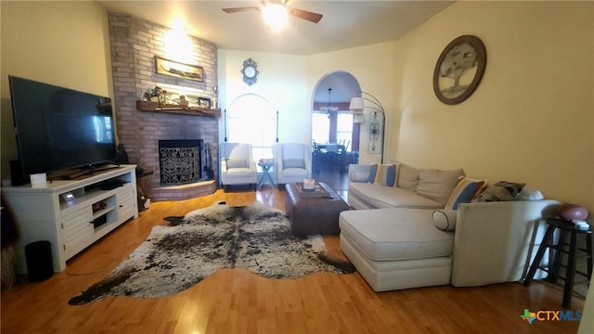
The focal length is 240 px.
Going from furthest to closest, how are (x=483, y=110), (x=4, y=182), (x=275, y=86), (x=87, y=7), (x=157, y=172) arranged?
1. (x=275, y=86)
2. (x=157, y=172)
3. (x=87, y=7)
4. (x=483, y=110)
5. (x=4, y=182)

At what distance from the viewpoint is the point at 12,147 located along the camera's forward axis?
7.34 feet

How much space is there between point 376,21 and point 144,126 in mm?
3973

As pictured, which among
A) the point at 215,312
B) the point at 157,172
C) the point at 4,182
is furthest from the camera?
the point at 157,172

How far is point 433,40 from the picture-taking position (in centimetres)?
337

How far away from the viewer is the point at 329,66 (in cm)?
507

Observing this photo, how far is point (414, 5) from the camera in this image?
3061 millimetres

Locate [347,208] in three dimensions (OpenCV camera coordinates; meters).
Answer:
(0.58, 0.47, 2.77)

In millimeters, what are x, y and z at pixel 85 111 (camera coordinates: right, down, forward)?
(-2277, -596, 2621)

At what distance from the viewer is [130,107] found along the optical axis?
12.5 feet

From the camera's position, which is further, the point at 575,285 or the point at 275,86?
the point at 275,86

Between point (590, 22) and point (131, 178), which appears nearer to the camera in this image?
point (590, 22)

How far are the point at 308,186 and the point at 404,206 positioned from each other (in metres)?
1.19

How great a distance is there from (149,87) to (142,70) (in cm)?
28

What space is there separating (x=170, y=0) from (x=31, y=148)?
2.35 metres

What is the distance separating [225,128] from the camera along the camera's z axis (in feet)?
17.2

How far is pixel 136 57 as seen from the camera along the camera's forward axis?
3.80m

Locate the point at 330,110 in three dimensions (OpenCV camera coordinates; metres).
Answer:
(1.29, -2.15, 9.29)

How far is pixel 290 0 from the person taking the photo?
282cm

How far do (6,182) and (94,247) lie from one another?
35.9 inches

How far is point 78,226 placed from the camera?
7.38 ft

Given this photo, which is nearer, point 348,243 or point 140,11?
point 348,243

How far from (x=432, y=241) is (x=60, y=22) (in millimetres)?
4323
